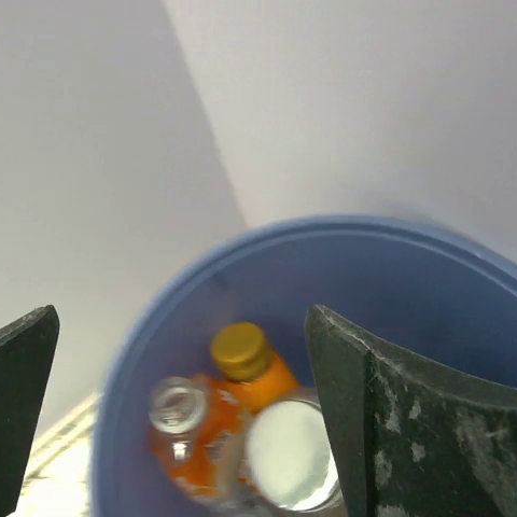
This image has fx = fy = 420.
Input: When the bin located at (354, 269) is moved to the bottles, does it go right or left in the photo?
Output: Left.
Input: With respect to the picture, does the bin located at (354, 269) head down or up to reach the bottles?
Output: Down.
